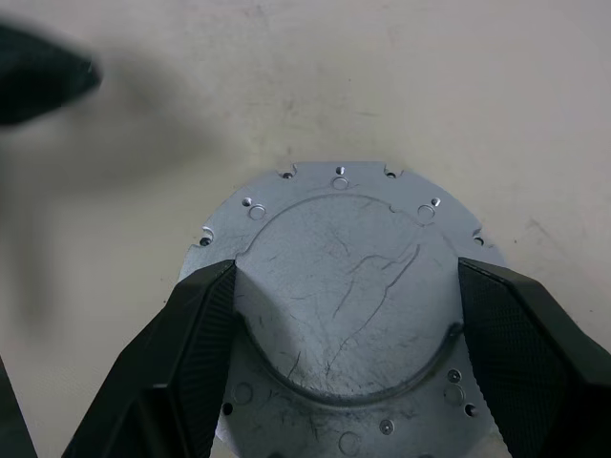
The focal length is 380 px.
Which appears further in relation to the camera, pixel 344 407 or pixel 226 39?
pixel 226 39

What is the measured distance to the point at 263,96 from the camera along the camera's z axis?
0.171m

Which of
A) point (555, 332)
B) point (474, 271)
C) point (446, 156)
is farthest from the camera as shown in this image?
point (446, 156)

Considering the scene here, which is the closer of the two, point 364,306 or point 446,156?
point 364,306

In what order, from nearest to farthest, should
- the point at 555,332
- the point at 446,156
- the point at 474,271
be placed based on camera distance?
the point at 555,332, the point at 474,271, the point at 446,156

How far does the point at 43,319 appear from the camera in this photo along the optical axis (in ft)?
0.424

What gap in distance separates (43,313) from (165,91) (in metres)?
0.106

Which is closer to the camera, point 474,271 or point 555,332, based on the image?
point 555,332

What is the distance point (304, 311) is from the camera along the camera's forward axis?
0.092 metres

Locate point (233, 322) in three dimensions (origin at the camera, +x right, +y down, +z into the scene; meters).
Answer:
(-0.017, 0.023, 0.093)

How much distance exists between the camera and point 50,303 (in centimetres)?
13.1

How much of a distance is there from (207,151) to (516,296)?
0.127m

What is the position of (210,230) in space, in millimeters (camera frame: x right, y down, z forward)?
(-26, 1, 107)

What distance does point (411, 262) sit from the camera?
97 millimetres

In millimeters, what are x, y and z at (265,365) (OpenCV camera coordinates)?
(-8, 32, 88)

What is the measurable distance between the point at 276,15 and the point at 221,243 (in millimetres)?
144

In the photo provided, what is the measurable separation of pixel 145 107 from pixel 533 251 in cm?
16.9

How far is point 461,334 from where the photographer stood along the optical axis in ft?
0.298

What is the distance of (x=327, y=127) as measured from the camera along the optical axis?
16.3cm

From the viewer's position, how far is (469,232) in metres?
0.104

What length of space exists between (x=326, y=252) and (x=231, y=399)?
0.042 meters

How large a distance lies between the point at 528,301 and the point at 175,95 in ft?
0.526

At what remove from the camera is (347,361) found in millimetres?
87
